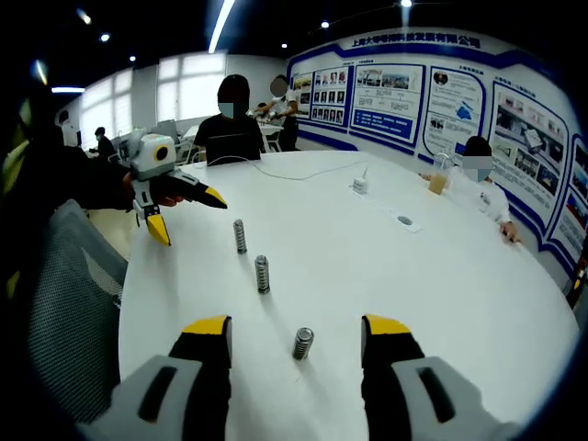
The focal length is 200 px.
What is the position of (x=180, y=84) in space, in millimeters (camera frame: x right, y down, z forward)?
(-2636, -3216, 2874)

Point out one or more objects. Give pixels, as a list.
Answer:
- mesh office chair (64, 304)

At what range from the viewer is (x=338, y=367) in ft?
0.530

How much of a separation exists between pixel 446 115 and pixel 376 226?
200.9 centimetres

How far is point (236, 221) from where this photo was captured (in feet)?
0.894

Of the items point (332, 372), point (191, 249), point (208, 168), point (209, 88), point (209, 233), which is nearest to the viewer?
point (332, 372)

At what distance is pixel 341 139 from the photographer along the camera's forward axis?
2934 millimetres

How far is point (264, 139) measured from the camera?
209.9 cm

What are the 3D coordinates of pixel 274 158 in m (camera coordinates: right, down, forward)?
(-0.100, -0.299, 0.803)

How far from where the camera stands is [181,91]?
2.983m

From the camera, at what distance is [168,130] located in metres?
1.886

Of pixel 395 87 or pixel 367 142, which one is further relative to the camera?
pixel 367 142

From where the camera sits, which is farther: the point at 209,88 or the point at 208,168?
the point at 209,88

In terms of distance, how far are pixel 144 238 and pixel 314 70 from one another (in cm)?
409.6

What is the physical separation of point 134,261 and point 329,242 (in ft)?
1.182

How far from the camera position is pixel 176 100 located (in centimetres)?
305.6

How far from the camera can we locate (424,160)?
1.773 m

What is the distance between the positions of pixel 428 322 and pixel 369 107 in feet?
9.180
